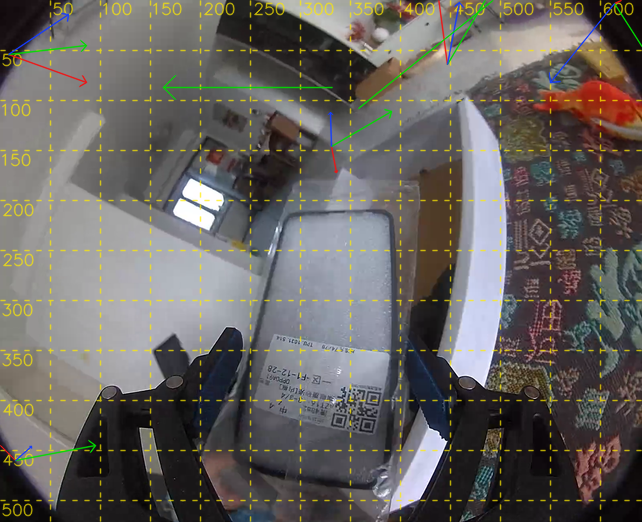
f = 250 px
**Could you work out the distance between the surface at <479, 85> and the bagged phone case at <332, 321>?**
57.7 cm

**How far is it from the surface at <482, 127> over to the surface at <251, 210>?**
520.9 cm

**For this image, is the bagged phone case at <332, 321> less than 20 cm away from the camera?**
yes

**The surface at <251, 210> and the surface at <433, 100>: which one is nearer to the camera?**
the surface at <433, 100>

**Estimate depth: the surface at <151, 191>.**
381.1 cm

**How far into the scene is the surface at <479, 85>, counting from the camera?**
33.6 cm

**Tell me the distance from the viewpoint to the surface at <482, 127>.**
23.9 cm

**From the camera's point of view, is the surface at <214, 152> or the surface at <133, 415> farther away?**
the surface at <214, 152>

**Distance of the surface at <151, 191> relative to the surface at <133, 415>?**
508.9 cm

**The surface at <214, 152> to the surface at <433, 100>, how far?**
471.5 cm

